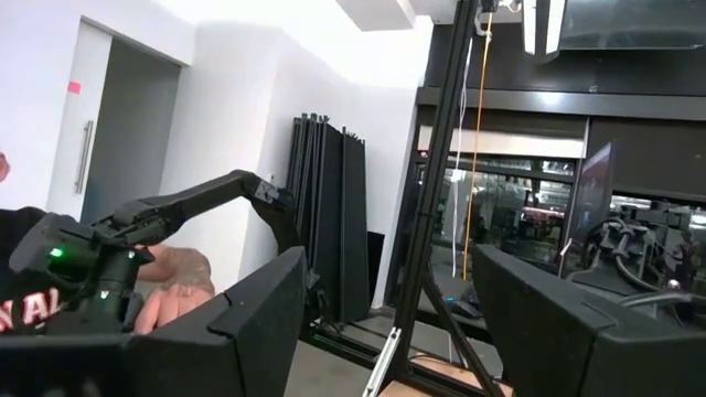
I want to know how far the spot at pixel (507, 281) is from the spot at pixel (260, 244). Report lengths in feet.
roughly 11.1 ft

Is the spot at pixel (516, 157) at less than 7.6 ft from the camera? Yes or no?
no

The spot at pixel (231, 132): more than 20 ft from the lens or not? Yes or no?
no

From the camera, how far is the spot at pixel (507, 281) (feet)?
roughly 0.3 ft

Report the point-to-point distance between the spot at pixel (104, 20) and the spot at pixel (516, 157). Report lengths in feet.
roughly 12.6 ft

